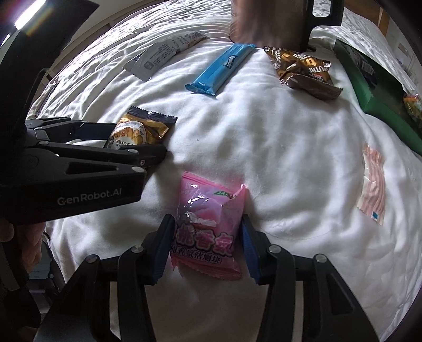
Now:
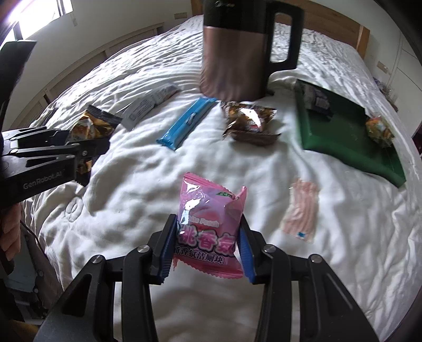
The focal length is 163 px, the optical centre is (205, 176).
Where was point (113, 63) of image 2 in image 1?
[120, 28]
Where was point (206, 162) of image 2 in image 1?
[265, 112]
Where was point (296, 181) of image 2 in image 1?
[366, 147]
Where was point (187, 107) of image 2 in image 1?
[221, 51]
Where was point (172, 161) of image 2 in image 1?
[214, 111]
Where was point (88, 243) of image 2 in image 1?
[92, 236]
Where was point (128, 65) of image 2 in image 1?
[137, 26]
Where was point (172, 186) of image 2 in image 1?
[220, 147]
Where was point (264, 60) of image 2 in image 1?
[305, 13]
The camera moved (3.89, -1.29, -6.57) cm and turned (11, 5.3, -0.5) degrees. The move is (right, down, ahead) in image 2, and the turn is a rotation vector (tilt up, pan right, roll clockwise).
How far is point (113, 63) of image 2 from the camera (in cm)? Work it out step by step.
Same point in image 1: (120, 28)
Lens distortion: too large to triangulate
Depth ≈ 54.7 cm
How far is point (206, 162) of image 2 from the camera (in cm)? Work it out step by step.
Same point in image 1: (265, 112)
Lens distortion: too large to triangulate
Depth ≈ 20.8 cm
